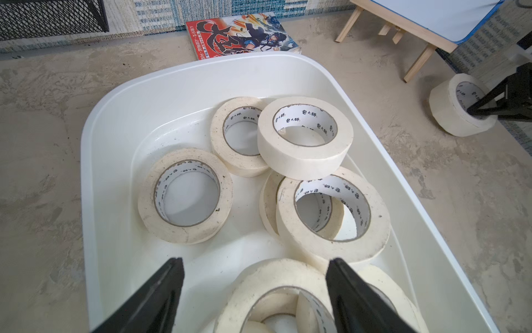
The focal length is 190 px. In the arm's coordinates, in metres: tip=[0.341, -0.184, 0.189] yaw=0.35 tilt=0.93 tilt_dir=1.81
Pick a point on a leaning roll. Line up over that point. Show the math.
Leaning roll: at (276, 277)
Going straight down, the gripper lands at: (239, 261)
Error right in the image ~ 0.024 m
Error up in the image ~ -0.009 m
Image right, in the arm's axes = (cos(yaw), sin(yaw)) = (cos(0.35), sin(0.35)) = (0.939, 0.343)
Image up, in the arm's axes = (-sin(yaw), cos(yaw)) = (-0.343, 0.939)
Move = error right * image right + error up * image up = 0.024 * (0.939, 0.343) + (-0.009) * (-0.343, 0.939) = (0.026, 0.000) m
Goal = tip + move = (0.341, -0.184) + (0.026, 0.000) = (0.367, -0.184) m
Distance to move = sqrt(0.026**2 + 0.000**2) = 0.026 m
Already lined up (within 0.02 m)? 0.026 >= 0.02, so no
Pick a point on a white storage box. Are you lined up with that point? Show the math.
White storage box: at (86, 173)
Going straight down, the gripper lands at: (239, 261)
Error right in the image ~ -0.149 m
Error up in the image ~ 0.070 m
Image right, in the arm's axes = (cos(yaw), sin(yaw)) = (cos(0.35), sin(0.35)) = (0.939, 0.343)
Image up, in the arm's axes = (-sin(yaw), cos(yaw)) = (-0.343, 0.939)
Move = error right * image right + error up * image up = -0.149 * (0.939, 0.343) + 0.070 * (-0.343, 0.939) = (-0.164, 0.015) m
Goal = tip + move = (0.341, -0.184) + (-0.164, 0.015) = (0.177, -0.169) m
Distance to move = sqrt((-0.164)**2 + 0.015**2) = 0.165 m
Lined up (within 0.02 m)? 0.165 >= 0.02, so no
